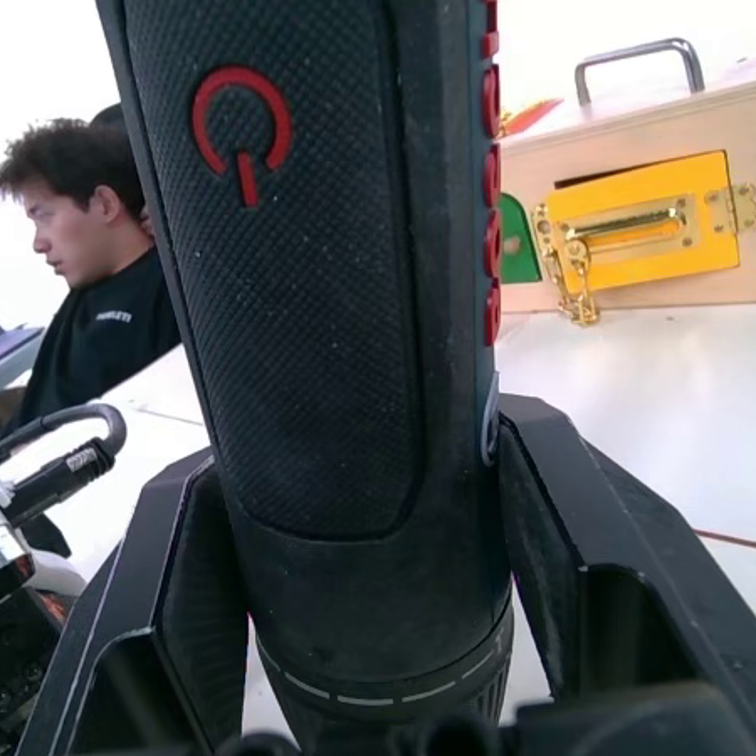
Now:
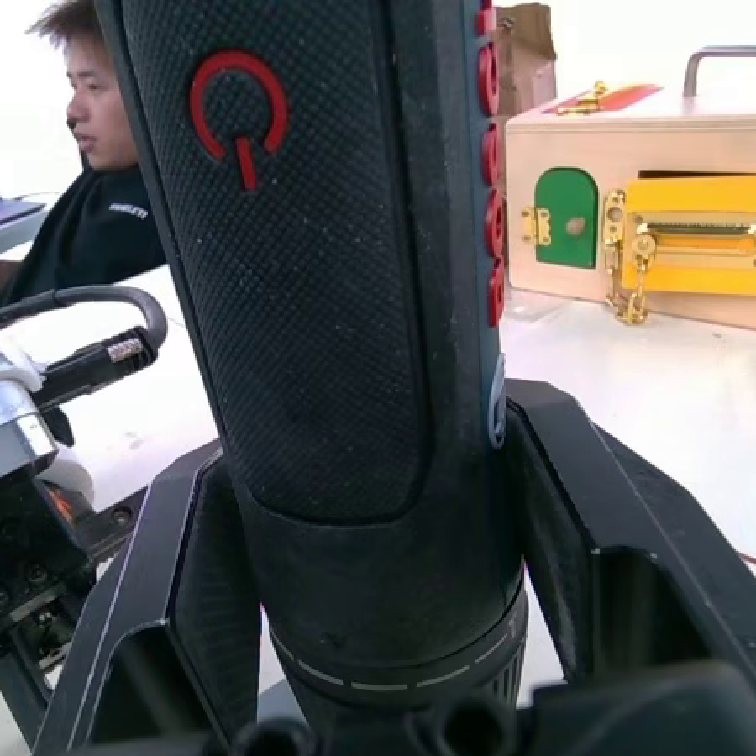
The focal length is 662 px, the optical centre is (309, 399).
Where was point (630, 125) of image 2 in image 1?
[539, 142]
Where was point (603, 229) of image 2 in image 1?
[538, 242]
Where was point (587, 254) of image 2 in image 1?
[530, 268]
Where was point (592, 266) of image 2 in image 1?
[538, 278]
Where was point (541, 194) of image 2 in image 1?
hidden
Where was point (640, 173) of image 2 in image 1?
[556, 185]
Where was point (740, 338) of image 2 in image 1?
[693, 315]
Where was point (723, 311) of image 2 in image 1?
[670, 293]
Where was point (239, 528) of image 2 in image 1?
on the gripper
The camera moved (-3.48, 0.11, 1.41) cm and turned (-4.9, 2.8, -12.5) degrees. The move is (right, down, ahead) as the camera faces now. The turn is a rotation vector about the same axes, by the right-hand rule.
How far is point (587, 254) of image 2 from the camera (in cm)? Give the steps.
Same point in image 1: (530, 268)
Lens distortion: small
Corrected for the turn = (530, 268) rotated by (4.9, -2.8, 12.5) degrees = (527, 259)
Shift in x = 527 − 587 = -60 px
Pixels from centre = 527 − 309 = 218 px
Depth = (focal length × move right − pixels from centre × move ahead) ÷ shift = (662 × (-3.48) − 218 × 1.41) ÷ (-60) = (-2303.76 − 307.38) ÷ (-60) = -2611.14 ÷ (-60) = 43.5 cm
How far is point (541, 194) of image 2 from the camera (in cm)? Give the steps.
Same point in image 1: hidden, so can't triangulate
Estimated depth ≈ 43.5 cm
